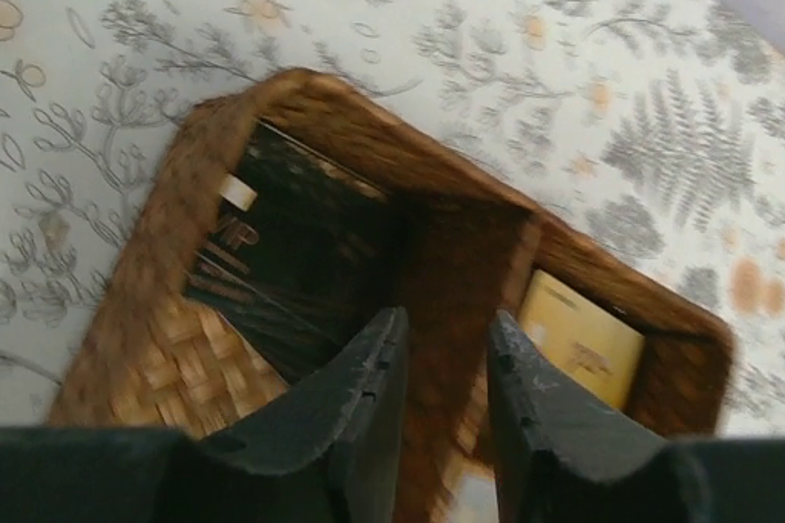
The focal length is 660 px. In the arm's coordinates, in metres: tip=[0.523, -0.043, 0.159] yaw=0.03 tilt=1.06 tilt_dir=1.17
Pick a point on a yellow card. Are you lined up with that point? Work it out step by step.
Yellow card: pixel (583, 341)
Where the gripper would land, going straight down: (249, 301)
Offset right in the picture ≈ 0.160 m
Offset up in the picture ≈ -0.023 m
Picture right, in the arm's axes = (cos(yaw), sin(yaw)) = (cos(0.03), sin(0.03)) = (1.000, 0.030)
Picture up, in the arm's axes = (-sin(yaw), cos(yaw)) = (-0.030, 1.000)
Move = offset right × picture right + offset up × picture up = 0.160 × (1.000, 0.030) + (-0.023) × (-0.030, 1.000) = (0.161, -0.018) m
Goal = tip + move = (0.523, -0.043) + (0.161, -0.018) = (0.684, -0.061) m
Length of the move = √(0.161² + (-0.018)²) = 0.162 m
Lined up (within 0.02 m)? 0.162 ≥ 0.02, so no
